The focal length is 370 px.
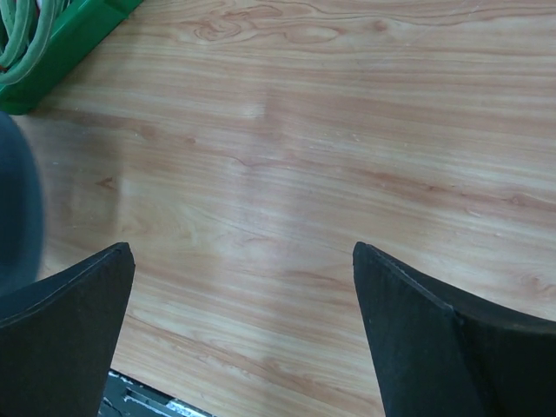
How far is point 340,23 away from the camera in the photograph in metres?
0.30

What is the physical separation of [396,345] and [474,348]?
0.124ft

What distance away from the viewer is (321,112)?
0.31 meters

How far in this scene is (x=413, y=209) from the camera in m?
0.29

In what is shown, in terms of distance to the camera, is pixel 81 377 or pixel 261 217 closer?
pixel 81 377

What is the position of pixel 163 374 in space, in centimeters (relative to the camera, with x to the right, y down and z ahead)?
(-11.8, 17.2, 37.6)

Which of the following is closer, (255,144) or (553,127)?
(553,127)

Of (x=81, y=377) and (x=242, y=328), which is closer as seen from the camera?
(x=81, y=377)

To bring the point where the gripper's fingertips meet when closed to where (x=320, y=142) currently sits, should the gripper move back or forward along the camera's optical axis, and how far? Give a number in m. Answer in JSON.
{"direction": "forward", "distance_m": 0.161}

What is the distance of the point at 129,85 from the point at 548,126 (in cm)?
34.7

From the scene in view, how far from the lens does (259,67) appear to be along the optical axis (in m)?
0.32

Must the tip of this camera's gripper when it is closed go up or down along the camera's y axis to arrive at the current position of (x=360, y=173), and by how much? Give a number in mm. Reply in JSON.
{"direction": "up", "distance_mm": 45}

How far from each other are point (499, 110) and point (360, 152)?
3.79 inches

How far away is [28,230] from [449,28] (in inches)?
13.63

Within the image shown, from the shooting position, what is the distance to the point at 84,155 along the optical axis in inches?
15.05

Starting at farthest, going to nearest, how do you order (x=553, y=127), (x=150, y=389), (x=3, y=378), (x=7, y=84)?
(x=150, y=389) > (x=7, y=84) > (x=553, y=127) > (x=3, y=378)

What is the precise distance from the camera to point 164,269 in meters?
0.36

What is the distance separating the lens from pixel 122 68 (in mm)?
358

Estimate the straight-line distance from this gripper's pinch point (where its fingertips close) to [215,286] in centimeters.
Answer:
21.3

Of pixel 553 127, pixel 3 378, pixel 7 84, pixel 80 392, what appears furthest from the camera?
pixel 7 84

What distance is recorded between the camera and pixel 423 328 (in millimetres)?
93

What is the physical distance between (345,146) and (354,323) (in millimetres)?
145

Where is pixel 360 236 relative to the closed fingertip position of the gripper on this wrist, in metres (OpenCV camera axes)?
(0.085, 0.005, 0.159)

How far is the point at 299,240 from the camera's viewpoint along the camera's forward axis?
0.32 m

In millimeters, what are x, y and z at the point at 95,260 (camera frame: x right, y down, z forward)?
(-58, 17, 114)

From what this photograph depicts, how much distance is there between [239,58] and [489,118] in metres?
0.20

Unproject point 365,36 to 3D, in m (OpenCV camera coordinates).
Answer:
(0.066, -0.133, 0.292)
